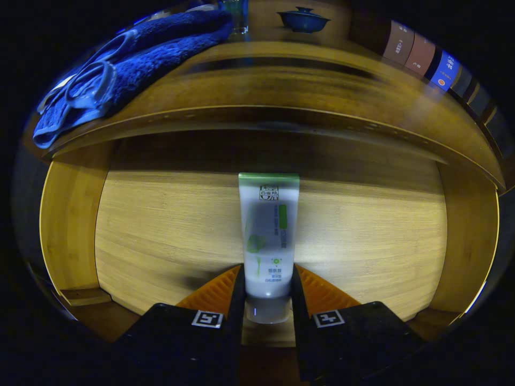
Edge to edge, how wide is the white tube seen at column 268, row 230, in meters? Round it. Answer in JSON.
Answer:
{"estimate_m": 0.03}
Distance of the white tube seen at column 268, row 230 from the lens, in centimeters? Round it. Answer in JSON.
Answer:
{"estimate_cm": 11}
